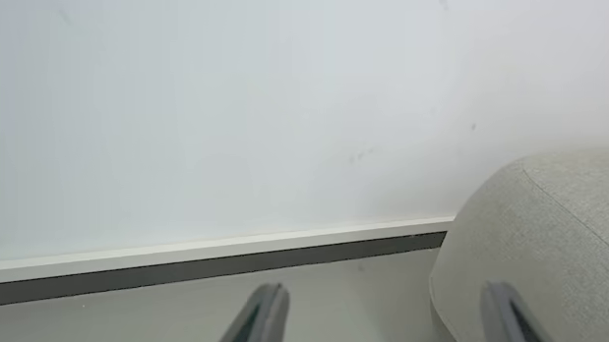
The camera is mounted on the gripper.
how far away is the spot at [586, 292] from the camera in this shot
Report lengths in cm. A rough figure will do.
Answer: 40 cm
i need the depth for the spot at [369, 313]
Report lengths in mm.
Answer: 735 mm
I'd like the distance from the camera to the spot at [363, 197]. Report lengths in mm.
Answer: 785 mm
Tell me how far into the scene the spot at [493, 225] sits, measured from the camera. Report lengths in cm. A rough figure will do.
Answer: 52 cm
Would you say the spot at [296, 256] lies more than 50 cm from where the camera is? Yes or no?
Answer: yes
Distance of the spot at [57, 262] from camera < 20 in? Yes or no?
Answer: no
